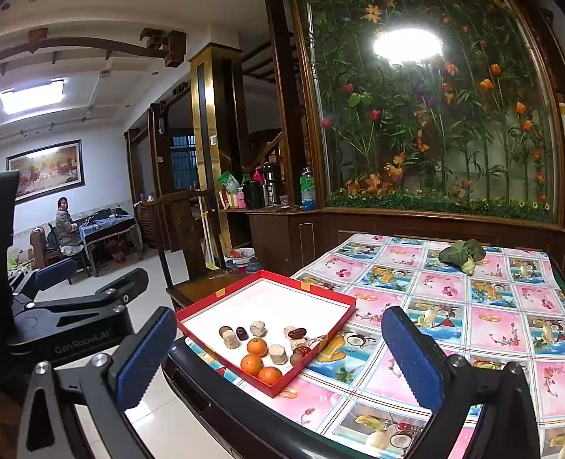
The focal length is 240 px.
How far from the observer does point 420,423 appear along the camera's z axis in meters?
0.180

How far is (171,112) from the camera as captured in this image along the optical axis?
3.540m

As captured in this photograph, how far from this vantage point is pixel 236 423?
228mm

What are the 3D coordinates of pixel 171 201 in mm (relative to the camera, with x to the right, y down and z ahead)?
(-607, -160, 1225)

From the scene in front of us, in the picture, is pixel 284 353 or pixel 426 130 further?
pixel 426 130

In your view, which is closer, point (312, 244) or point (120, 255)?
point (312, 244)

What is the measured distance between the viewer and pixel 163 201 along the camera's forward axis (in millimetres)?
1191

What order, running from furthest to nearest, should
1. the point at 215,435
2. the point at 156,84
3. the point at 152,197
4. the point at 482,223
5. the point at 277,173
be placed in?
the point at 152,197, the point at 156,84, the point at 277,173, the point at 482,223, the point at 215,435

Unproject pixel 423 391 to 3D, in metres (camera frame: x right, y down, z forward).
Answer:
(0.052, 0.058, 0.062)

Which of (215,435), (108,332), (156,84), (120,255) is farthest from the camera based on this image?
(120,255)

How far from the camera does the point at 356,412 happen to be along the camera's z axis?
0.738ft

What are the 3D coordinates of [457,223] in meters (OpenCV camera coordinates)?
(1.038, -0.047, 1.170)

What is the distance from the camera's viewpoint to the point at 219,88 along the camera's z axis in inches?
83.29

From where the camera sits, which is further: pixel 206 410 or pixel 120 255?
pixel 120 255

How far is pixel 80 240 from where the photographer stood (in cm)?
273.5

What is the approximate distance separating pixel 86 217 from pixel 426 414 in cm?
507.5

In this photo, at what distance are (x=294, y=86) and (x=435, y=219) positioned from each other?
1.495 m

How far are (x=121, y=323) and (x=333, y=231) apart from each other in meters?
1.709

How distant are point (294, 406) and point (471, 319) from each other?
0.365 meters

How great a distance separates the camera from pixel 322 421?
0.220 meters

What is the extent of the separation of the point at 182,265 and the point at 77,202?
9.731 feet

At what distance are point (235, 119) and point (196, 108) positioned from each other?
0.474m

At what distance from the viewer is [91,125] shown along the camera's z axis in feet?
11.572
